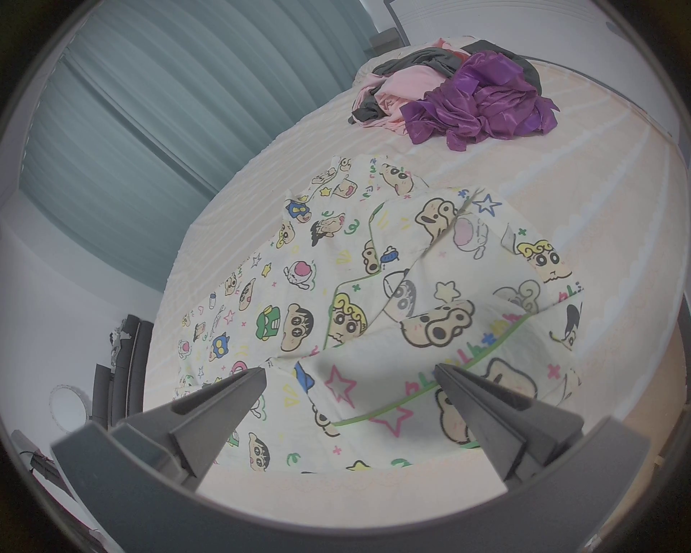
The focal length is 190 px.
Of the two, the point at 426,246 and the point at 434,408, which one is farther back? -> The point at 426,246.
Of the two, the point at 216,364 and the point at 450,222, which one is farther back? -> The point at 216,364.
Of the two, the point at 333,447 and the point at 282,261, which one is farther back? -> The point at 282,261.
